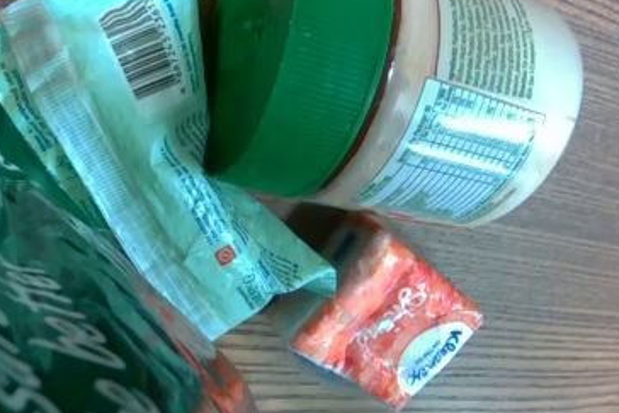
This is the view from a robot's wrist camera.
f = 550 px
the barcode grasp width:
13 mm
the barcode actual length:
22 mm
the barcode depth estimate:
129 mm
